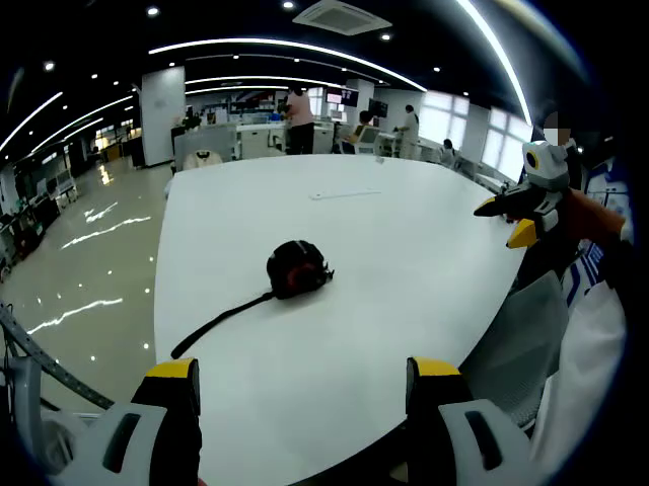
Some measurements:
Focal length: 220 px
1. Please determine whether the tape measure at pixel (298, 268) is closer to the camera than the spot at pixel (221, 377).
Nope
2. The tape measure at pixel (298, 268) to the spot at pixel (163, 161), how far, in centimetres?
Around 574.5 cm, point to point.
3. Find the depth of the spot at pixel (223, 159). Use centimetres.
The spot at pixel (223, 159) sits about 148.0 cm away.
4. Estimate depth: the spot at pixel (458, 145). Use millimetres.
The camera is 4178 mm from the spot at pixel (458, 145).
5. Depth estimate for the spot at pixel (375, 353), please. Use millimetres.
269 mm or so.
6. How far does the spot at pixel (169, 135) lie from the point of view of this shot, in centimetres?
Estimated at 379.7 cm.
